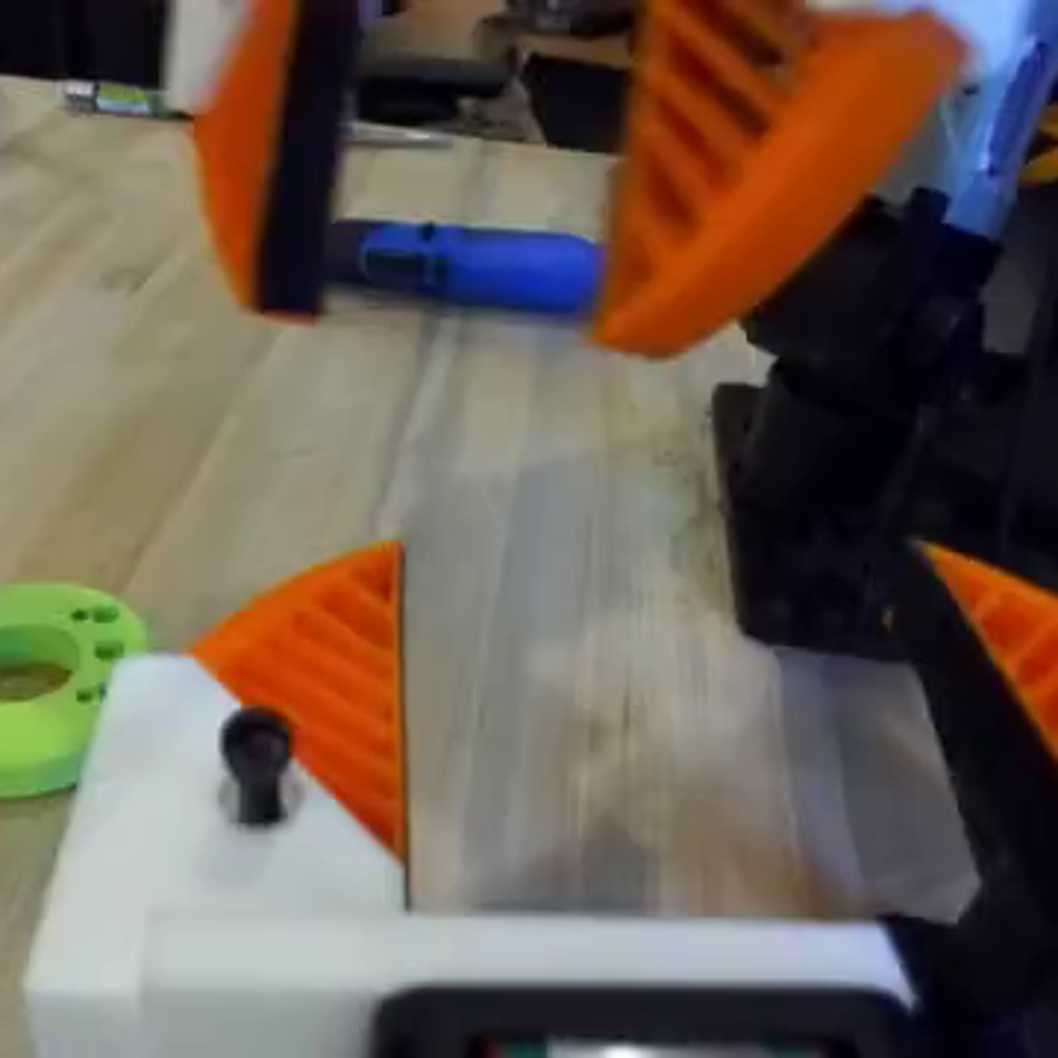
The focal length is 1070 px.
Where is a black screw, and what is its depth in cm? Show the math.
Location: (260, 739)
Edge pixels: (257, 709), (257, 827)
Apparent size = 827 - 709 = 118 px
Real size ≈ 1.5 cm
Distance = focal length × real size / apparent size = 1070 × 1.5 / 118 = 13.6 cm
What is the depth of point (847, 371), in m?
0.42
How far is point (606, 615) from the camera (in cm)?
43.6
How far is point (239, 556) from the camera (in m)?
0.45
